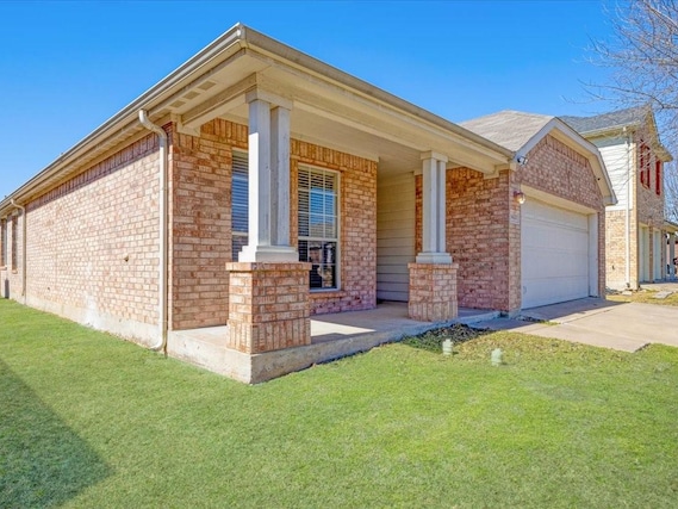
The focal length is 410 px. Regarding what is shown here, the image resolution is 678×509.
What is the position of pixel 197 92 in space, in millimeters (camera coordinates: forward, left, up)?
(4696, 1630, 1864)

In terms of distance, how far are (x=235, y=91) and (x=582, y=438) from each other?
15.0 feet

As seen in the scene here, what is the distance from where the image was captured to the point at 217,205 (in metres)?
5.76

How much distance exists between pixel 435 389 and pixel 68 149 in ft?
24.8

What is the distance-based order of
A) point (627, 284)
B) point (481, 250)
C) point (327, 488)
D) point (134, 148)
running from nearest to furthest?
1. point (327, 488)
2. point (134, 148)
3. point (481, 250)
4. point (627, 284)

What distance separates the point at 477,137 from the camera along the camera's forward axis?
23.3 ft

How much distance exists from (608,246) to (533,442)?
18.5 metres

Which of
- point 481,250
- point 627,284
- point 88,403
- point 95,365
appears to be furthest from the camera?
point 627,284

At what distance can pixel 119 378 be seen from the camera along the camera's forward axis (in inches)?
174

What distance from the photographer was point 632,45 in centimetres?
618

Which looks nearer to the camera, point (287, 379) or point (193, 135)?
point (287, 379)

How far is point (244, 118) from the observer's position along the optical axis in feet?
19.9

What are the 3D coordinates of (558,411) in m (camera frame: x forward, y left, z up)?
(3.40, -1.82, -1.31)

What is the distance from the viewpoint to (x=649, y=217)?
751 inches

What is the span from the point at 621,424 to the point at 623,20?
595 centimetres

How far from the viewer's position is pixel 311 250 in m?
7.51

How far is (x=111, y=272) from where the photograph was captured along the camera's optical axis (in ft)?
22.4

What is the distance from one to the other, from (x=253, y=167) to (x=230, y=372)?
7.15ft

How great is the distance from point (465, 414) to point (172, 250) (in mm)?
3976

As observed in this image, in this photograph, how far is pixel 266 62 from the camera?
408 centimetres

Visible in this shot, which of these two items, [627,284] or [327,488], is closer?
[327,488]

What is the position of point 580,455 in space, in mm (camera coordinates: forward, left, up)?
(2667, -1575, -1311)

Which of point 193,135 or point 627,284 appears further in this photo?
point 627,284
